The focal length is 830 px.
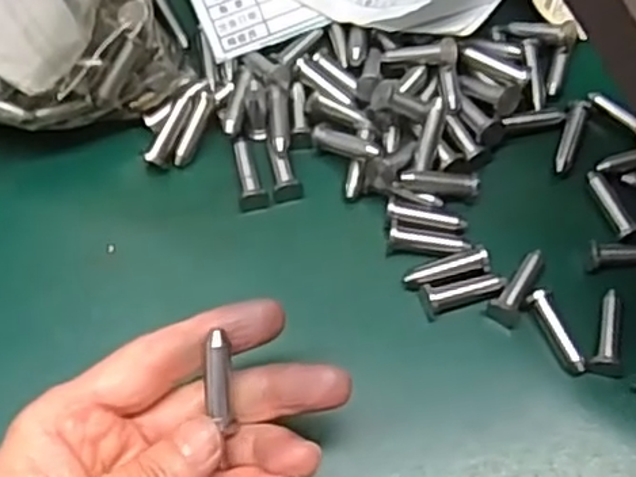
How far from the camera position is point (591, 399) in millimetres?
285

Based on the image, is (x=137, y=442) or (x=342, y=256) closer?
(x=137, y=442)

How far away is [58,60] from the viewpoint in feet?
0.956

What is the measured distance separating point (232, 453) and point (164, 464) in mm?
22

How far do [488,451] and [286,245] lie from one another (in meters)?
0.103

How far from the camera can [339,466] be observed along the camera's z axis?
0.277 metres

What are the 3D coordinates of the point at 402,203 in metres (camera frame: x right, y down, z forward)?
(0.031, -0.013, 0.311)

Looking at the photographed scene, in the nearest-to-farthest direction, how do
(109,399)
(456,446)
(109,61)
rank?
(109,399) < (456,446) < (109,61)

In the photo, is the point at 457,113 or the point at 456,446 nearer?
the point at 456,446

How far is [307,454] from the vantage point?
0.733ft

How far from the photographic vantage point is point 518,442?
27.9cm

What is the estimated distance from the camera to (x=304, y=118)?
0.327 meters

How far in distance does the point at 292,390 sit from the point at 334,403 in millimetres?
13

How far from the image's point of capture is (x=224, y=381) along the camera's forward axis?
23.8cm

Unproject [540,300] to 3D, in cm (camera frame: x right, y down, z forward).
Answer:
(7.7, 2.1, 29.1)

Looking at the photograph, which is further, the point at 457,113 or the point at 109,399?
the point at 457,113

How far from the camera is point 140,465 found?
221 mm

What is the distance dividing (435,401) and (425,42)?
147 millimetres

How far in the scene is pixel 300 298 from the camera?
305 mm

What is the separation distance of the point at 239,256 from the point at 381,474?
9.5cm

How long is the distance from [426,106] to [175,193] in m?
0.103

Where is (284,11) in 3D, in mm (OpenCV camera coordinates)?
(-14, -94, 342)

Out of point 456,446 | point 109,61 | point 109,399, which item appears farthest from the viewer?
point 109,61
